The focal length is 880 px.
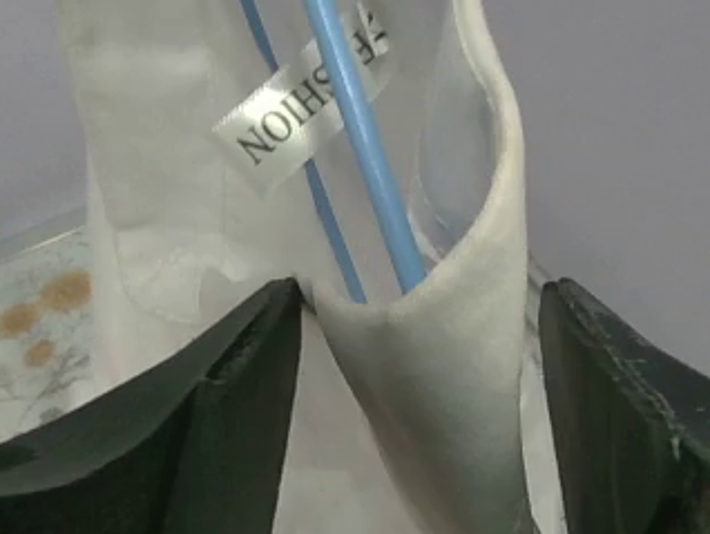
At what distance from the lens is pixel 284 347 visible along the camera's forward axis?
13.5 centimetres

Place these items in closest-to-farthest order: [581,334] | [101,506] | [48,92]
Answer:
1. [101,506]
2. [581,334]
3. [48,92]

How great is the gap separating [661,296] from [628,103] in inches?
5.23

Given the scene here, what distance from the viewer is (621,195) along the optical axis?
545mm

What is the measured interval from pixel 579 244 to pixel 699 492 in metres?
0.571

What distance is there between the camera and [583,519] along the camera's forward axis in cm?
11.3

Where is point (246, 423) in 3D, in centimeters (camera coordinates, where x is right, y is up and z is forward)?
(-1.3, -1.9, 11.0)

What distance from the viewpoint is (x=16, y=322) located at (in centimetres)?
65.9

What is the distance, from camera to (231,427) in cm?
10.2

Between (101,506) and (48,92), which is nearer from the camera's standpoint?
(101,506)

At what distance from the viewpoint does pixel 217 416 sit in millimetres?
96

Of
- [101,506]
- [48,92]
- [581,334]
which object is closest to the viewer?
[101,506]

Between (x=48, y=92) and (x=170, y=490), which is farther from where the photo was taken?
(x=48, y=92)

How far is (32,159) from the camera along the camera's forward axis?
69.4cm

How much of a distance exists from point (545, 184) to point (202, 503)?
563mm

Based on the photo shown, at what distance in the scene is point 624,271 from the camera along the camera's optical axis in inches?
22.89

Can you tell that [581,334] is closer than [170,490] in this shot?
No

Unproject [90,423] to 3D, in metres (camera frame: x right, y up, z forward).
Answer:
(-0.026, -0.015, 0.089)

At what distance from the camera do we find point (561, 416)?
0.130m

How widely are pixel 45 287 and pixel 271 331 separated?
1.959 ft

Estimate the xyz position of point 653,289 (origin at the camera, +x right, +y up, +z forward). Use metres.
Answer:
(0.193, -0.015, 0.558)

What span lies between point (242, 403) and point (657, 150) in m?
0.437
